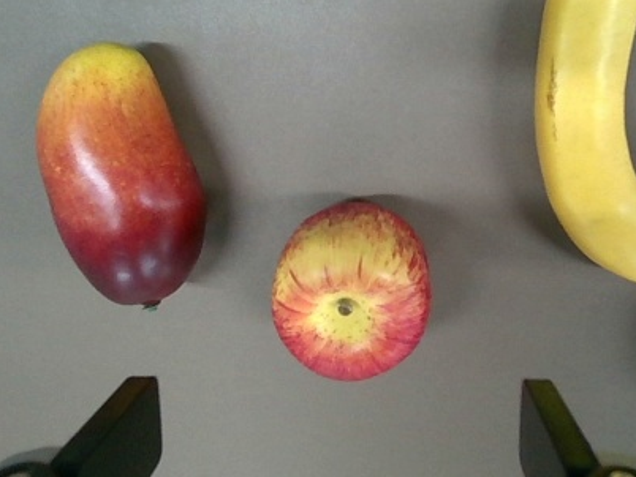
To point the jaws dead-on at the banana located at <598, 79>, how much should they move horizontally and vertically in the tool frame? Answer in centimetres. 9.7 cm to the right / 9.5 cm up
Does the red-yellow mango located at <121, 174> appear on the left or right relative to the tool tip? left
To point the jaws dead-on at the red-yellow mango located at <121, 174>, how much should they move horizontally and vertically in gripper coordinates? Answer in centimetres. 9.9 cm to the left / 5.6 cm up
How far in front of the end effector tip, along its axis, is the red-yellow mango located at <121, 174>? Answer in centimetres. 9.9 cm
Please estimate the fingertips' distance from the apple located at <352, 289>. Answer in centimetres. 8.6 cm
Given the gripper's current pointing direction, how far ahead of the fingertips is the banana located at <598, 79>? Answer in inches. 3.4 in
